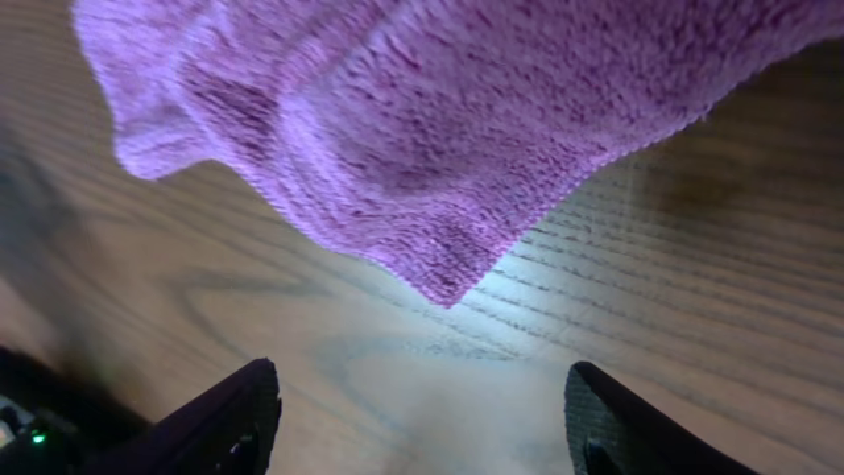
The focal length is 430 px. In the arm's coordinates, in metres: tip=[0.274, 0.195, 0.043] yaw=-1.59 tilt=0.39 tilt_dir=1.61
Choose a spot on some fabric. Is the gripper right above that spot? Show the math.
Fabric: pixel (446, 251)
Where the gripper would land: (479, 279)
Error right in the image ≈ -0.011 m
Error up in the image ≈ 0.009 m
Image right, in the arm's axes = (cos(yaw), sin(yaw)) = (cos(-1.59), sin(-1.59)) = (-0.019, -1.000)
Image up, in the arm's axes = (-sin(yaw), cos(yaw)) = (1.000, -0.019)
Move = error right × image right + error up × image up = -0.011 × (-0.019, -1.000) + 0.009 × (1.000, -0.019) = (0.009, 0.011) m
New position = tip + move = (0.274, 0.195) + (0.009, 0.011) = (0.283, 0.206) m
Length of the move = √(0.009² + 0.011²) = 0.014 m
Lined up (within 0.02 m)? 0.014 < 0.02, so yes
